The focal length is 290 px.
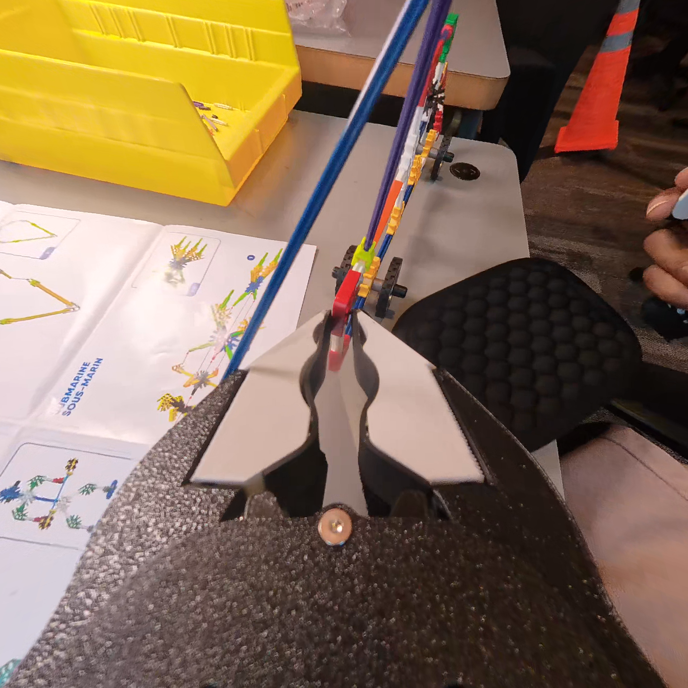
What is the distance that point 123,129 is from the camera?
0.232 metres

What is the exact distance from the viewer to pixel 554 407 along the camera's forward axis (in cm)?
18.1

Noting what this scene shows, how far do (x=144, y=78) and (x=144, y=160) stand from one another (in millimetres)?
79

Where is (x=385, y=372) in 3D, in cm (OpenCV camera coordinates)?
(1.4, 1.0, 9.5)

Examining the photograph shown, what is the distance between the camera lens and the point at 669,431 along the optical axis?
0.855 feet

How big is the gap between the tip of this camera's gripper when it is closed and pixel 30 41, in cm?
48.7

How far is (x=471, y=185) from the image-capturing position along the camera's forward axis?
0.328 m

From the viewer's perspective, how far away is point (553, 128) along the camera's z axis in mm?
1919

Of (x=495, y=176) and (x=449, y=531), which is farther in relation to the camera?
(x=495, y=176)

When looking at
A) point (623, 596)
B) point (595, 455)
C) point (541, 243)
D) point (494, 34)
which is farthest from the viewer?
point (541, 243)

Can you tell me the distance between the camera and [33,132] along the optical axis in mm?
256

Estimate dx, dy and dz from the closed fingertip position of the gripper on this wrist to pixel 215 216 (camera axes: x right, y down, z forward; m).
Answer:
(-0.124, -0.109, 0.126)

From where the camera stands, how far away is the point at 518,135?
0.700 m

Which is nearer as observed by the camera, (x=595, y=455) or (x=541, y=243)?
(x=595, y=455)

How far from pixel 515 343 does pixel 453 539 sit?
0.615ft

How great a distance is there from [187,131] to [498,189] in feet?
1.031

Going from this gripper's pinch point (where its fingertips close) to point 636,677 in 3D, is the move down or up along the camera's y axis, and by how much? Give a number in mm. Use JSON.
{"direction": "down", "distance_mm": 60}

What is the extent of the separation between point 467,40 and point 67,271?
1.772ft

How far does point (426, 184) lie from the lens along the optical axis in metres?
0.324

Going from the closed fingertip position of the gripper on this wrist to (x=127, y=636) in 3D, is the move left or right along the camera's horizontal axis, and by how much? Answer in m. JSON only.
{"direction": "left", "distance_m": 0.030}

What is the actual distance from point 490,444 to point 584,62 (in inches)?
160.11

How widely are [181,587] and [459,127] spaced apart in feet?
1.831

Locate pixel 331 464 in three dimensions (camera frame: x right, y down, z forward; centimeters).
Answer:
(-0.7, 7.4, 17.7)

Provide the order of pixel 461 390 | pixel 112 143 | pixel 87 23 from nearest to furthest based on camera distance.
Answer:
pixel 461 390
pixel 112 143
pixel 87 23

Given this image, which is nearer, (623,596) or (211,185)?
(623,596)

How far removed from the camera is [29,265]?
23.6cm

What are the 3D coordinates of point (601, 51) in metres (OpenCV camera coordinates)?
(1.295, -1.474, 1.452)
